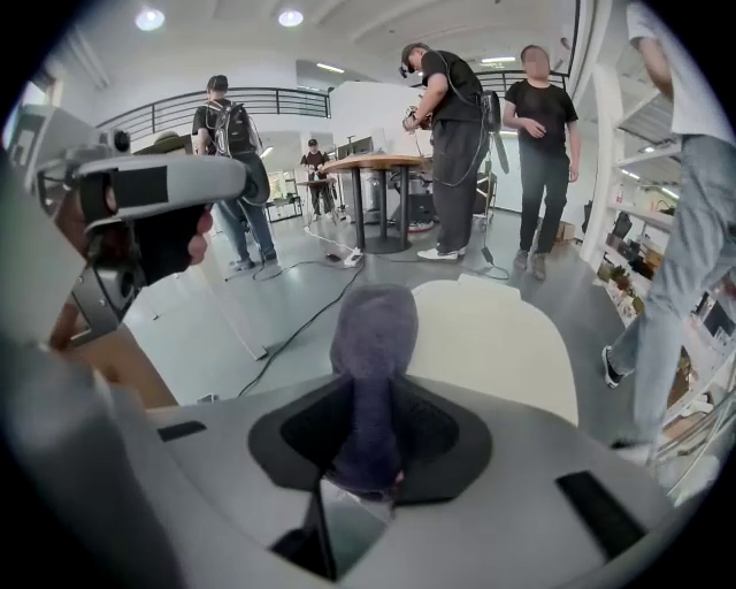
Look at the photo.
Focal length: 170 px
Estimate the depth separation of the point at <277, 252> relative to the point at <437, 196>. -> Around 75.9 cm
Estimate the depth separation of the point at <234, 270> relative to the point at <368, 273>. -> Around 26.4 cm
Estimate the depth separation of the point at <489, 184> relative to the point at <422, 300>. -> Around 155.8 cm
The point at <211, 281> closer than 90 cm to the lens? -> Yes
